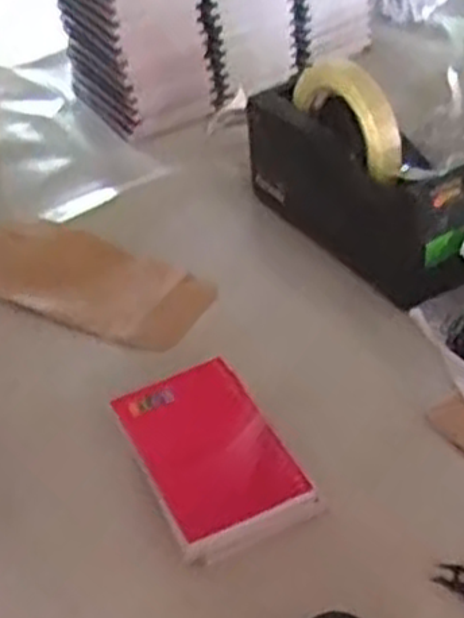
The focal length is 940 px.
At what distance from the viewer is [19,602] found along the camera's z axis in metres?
0.501

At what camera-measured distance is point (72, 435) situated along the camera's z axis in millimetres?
580

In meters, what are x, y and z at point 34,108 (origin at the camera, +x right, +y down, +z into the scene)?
(-0.192, -0.193, 0.952)

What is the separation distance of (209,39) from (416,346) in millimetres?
374

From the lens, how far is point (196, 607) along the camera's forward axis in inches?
19.24

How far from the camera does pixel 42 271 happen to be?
2.352ft

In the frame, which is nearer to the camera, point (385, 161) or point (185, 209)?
point (385, 161)

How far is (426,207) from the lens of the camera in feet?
2.100

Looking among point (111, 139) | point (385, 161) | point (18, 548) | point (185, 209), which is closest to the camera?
point (18, 548)

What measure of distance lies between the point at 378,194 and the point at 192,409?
0.687ft

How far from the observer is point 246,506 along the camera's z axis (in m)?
0.522

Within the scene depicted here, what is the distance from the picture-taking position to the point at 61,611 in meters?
0.493

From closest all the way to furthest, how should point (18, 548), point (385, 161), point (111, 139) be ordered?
point (18, 548) → point (385, 161) → point (111, 139)

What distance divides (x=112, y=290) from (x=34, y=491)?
18.9 centimetres

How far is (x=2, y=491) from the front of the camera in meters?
0.561

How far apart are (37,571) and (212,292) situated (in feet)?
0.845

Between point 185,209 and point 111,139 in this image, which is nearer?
point 185,209

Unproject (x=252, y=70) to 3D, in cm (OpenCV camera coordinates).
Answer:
(2.0, -21.7, 89.0)

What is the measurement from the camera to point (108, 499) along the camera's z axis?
1.779 ft

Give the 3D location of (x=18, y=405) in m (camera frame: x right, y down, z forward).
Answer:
(-0.137, 0.062, 0.604)

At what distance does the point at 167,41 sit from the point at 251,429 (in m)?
0.410

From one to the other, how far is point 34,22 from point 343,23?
1.218ft
